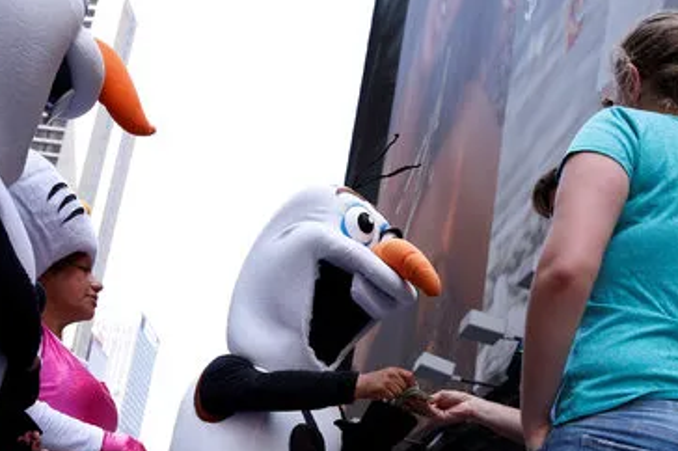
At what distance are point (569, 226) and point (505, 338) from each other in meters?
9.79

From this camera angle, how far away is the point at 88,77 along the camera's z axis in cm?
212

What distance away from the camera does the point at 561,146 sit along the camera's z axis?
10092 millimetres

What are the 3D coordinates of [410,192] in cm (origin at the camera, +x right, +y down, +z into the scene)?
(109, -50, 1839)

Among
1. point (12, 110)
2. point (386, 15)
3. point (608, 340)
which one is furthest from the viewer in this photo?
point (386, 15)

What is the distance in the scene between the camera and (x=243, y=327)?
2856 millimetres

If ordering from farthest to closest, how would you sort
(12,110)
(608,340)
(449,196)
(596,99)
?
(449,196) → (596,99) → (12,110) → (608,340)

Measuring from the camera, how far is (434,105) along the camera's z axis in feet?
56.6

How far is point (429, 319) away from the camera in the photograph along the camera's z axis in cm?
1522

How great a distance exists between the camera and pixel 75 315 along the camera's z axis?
3.26m

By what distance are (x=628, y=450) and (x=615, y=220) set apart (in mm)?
329

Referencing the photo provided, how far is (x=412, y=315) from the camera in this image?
53.6 feet

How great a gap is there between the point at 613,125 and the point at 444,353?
40.2 feet

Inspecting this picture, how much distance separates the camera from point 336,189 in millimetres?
3136

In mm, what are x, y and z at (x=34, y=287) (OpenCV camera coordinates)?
(-457, 94, 1796)

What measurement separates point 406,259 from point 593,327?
126cm

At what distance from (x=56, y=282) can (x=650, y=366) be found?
200cm

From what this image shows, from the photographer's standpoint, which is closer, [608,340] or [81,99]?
[608,340]

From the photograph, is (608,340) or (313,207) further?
(313,207)

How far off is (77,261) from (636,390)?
1974mm

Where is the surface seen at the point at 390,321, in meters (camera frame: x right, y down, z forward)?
(0.76, 1.43, 17.87)

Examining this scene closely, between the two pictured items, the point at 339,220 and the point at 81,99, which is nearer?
the point at 81,99

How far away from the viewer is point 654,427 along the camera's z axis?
1.51 meters
